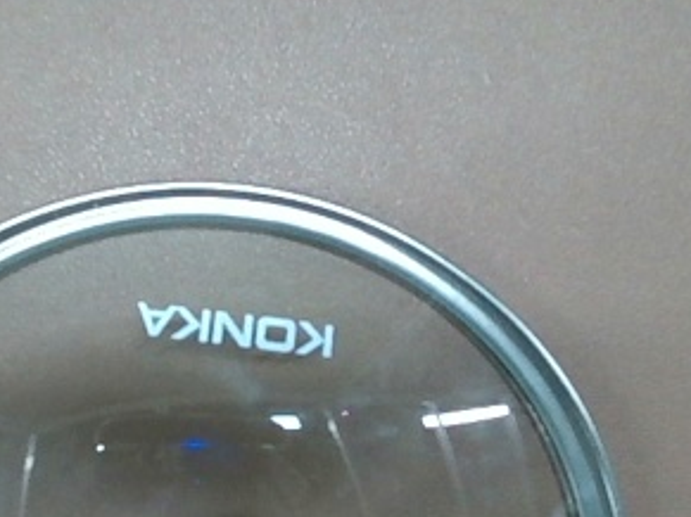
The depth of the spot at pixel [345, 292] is 0.179m.
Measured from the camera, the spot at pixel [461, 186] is 0.190m away.
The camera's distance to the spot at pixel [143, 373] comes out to 0.173m.
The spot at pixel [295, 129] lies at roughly 0.185m from the camera.
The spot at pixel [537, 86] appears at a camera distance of 0.192m.
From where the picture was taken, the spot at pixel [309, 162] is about 0.185m away.
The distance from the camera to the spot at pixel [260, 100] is 0.184m.
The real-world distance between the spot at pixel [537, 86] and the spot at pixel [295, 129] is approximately 0.049m.
